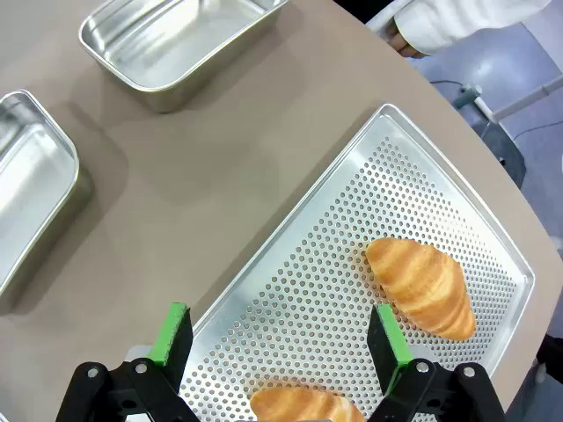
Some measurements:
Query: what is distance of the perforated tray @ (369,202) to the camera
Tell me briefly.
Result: The camera is separated from the perforated tray @ (369,202) by 29.2 centimeters.
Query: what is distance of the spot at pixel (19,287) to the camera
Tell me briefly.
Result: The camera is separated from the spot at pixel (19,287) by 20.0 centimeters.
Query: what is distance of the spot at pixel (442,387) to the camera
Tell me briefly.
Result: The camera is separated from the spot at pixel (442,387) by 8.2 centimeters.
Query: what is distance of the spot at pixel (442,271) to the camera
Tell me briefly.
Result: The camera is separated from the spot at pixel (442,271) by 24.7 centimeters.
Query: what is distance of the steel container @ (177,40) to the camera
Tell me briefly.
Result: The camera is separated from the steel container @ (177,40) by 27.6 centimeters.
